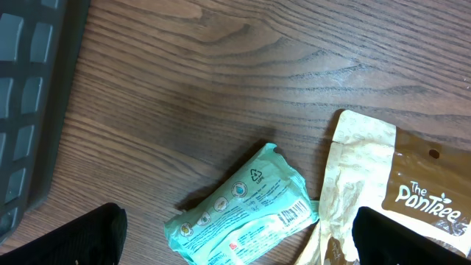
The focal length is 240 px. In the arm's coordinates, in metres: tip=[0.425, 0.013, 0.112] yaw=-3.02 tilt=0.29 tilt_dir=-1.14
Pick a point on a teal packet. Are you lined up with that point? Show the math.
Teal packet: at (259, 208)
Spot straight below the gripper: (247, 147)
Error right in the picture ≈ 0.012 m
Error up in the picture ≈ -0.044 m
Picture right, in the arm's axes = (cos(yaw), sin(yaw)) = (cos(-3.02), sin(-3.02)) = (-0.993, -0.121)
Picture up, in the arm's axes = (-sin(yaw), cos(yaw)) = (0.121, -0.993)
Move = error right * picture right + error up * picture up = 0.012 * (-0.993, -0.121) + (-0.044) * (0.121, -0.993) = (-0.017, 0.042) m
New position = tip + move = (0.425, 0.013) + (-0.017, 0.042) = (0.408, 0.055) m
Distance to move = sqrt((-0.017)^2 + 0.042^2) = 0.045 m
Lined up (within 0.02 m)? 0.045 >= 0.02, so no
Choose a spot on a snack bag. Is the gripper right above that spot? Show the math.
Snack bag: at (398, 174)
Spot straight below the gripper: (247, 147)
Error right in the picture ≈ 0.110 m
Error up in the picture ≈ -0.007 m
Picture right, in the arm's axes = (cos(yaw), sin(yaw)) = (cos(-3.02), sin(-3.02)) = (-0.993, -0.121)
Picture up, in the arm's axes = (-sin(yaw), cos(yaw)) = (0.121, -0.993)
Move = error right * picture right + error up * picture up = 0.110 * (-0.993, -0.121) + (-0.007) * (0.121, -0.993) = (-0.110, -0.006) m
New position = tip + move = (0.425, 0.013) + (-0.110, -0.006) = (0.315, 0.007) m
Distance to move = sqrt((-0.110)^2 + (-0.006)^2) = 0.110 m
Lined up (within 0.02 m)? 0.110 >= 0.02, so no
